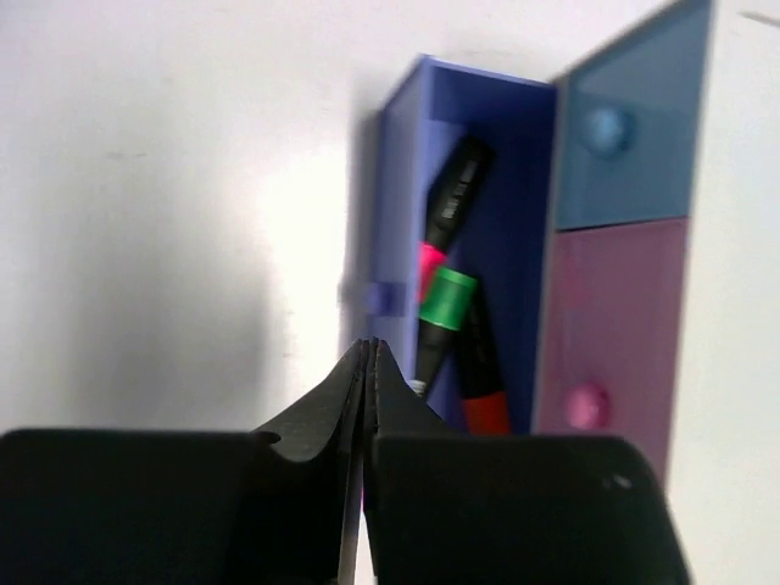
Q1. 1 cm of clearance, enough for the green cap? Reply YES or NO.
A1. NO.

